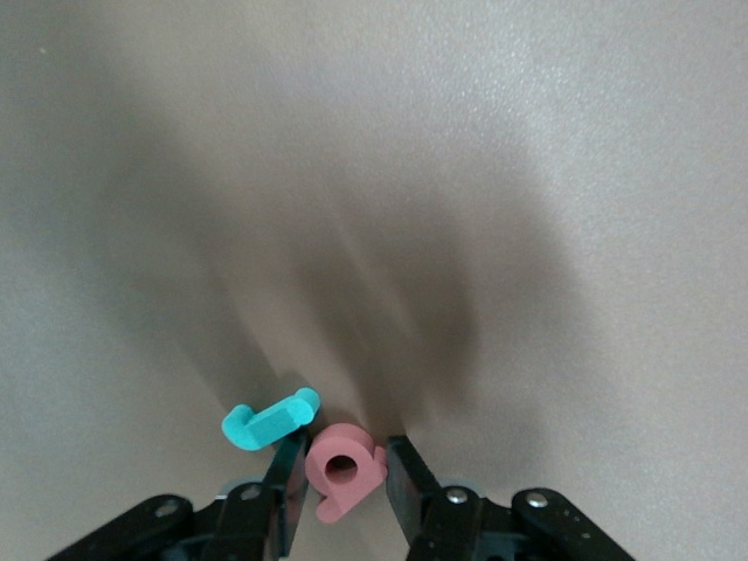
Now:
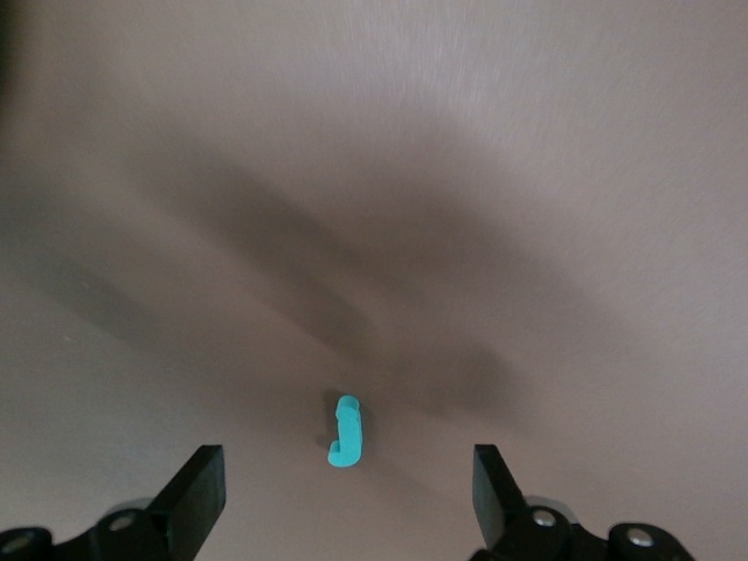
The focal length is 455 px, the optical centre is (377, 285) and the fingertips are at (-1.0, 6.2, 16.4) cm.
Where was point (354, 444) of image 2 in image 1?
[272, 433]
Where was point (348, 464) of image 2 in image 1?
[245, 446]
